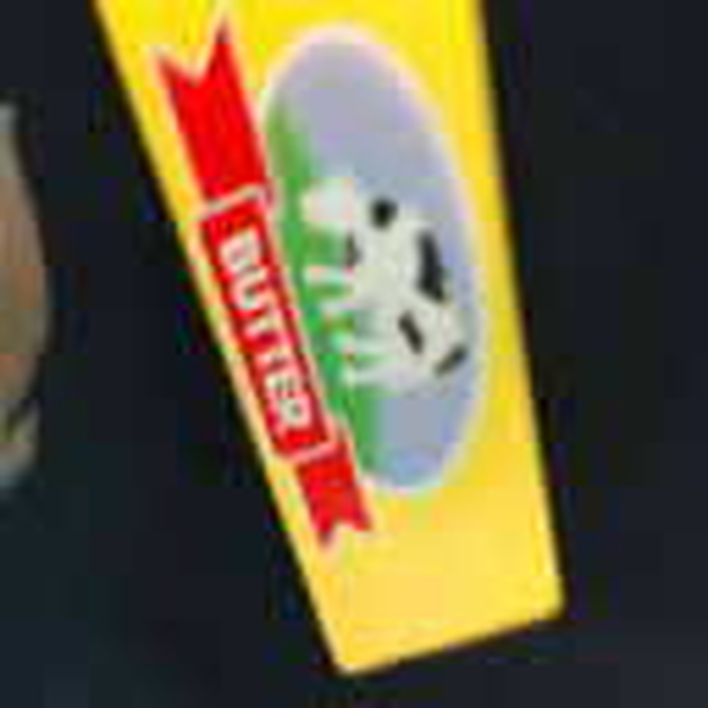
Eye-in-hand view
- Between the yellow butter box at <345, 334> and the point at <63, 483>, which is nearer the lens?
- The yellow butter box at <345, 334>
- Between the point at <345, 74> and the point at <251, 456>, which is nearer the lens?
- The point at <345, 74>
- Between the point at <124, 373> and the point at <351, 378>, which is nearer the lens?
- The point at <351, 378>
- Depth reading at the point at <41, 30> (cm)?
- 8.9 centimetres
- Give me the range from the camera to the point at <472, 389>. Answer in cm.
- 8.0 centimetres
